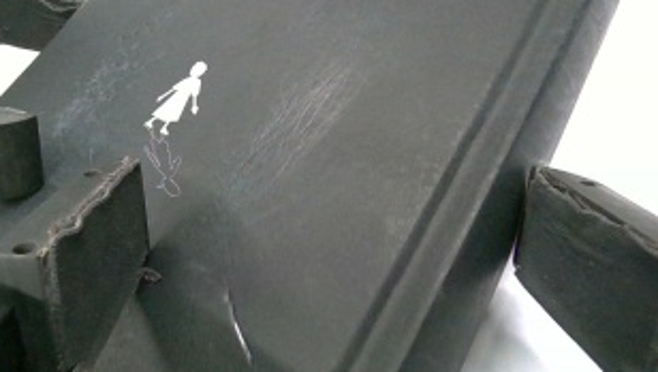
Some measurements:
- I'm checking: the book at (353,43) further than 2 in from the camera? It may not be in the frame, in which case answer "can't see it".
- yes
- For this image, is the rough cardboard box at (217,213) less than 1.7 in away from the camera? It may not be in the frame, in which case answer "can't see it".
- can't see it
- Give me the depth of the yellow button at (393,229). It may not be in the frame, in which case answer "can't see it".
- can't see it
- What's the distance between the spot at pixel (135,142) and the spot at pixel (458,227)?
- 2.7 in
